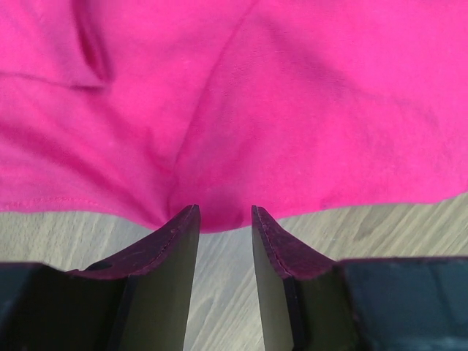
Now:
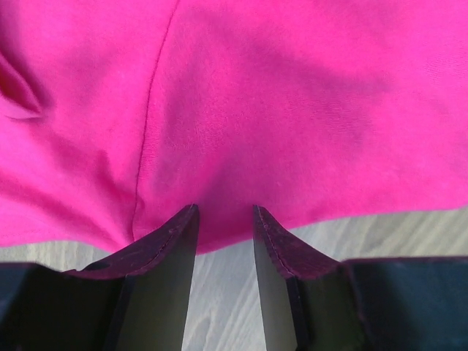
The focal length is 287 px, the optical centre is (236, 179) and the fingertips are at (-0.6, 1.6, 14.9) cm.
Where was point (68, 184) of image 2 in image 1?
[117, 152]
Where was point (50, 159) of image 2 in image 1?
[103, 128]
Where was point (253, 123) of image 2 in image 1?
[288, 119]
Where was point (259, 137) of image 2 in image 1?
[291, 130]
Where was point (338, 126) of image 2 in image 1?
[355, 127]
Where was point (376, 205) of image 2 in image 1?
[375, 196]
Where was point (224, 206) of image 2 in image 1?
[250, 189]
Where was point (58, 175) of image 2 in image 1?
[108, 142]
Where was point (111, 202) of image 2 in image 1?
[153, 174]
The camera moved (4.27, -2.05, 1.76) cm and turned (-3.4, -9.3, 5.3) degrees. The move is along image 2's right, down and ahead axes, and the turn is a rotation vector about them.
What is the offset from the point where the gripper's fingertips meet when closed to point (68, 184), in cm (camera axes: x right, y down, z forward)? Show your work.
In image 1: (117, 152)
Lens distortion: small
With the camera's turn undone = (117, 152) rotated by (3.4, 9.3, -5.3) degrees = (165, 145)
Parallax in x = 165 - 68 = 97 px
Pixels from centre = 165 - 236 = -71 px
Depth = (focal length · move right - pixels from centre · move ahead) / parallax = (287 · 4.27 - (-71) · 1.76) / 97 = (1225.49 - (-124.96)) / 97 = 1350.45 / 97 = 13.9 cm
Right of the camera = (x - centre x) · depth / focal length = (68 - 236) · 13.9 / 287 = -8.1 cm
Down from the camera = (y - centre y) · depth / focal length = (184 - 179) · 13.9 / 287 = 0.2 cm
Offset = (right, down, depth) - fingertips = (-8.1, 0.2, 13.9) - (-0.6, 1.6, 14.9) = (-7.5, -1.4, -1.0) cm
Between the fingers? no
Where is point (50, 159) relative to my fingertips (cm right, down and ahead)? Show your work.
In image 1: (103, 128)
Lens distortion: small
With the camera's turn undone = (103, 128) rotated by (3.4, 9.3, -5.3) degrees = (150, 124)
Parallax in x = 150 - 50 = 100 px
Pixels from centre = 150 - 236 = -86 px
Depth = (focal length · move right - pixels from centre · move ahead) / parallax = (287 · 4.27 - (-86) · 1.76) / 100 = (1225.49 - (-151.36)) / 100 = 1376.85 / 100 = 13.8 cm
Right of the camera = (x - centre x) · depth / focal length = (50 - 236) · 13.8 / 287 = -8.9 cm
Down from the camera = (y - centre y) · depth / focal length = (159 - 179) · 13.8 / 287 = -1.0 cm
Offset = (right, down, depth) - fingertips = (-8.9, -1.0, 13.8) - (-0.6, 1.6, 14.9) = (-8.3, -2.6, -1.1) cm
Between the fingers? no
